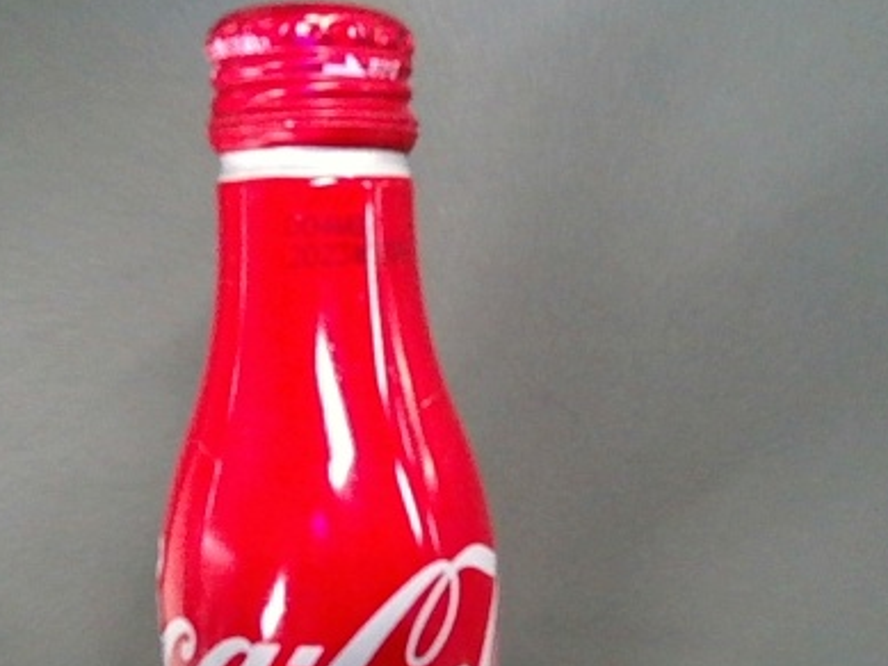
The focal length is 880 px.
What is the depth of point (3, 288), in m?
0.23
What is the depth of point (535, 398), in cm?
24.4
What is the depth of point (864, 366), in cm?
25.0
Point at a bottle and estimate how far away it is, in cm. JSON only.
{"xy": [325, 571], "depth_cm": 10.9}
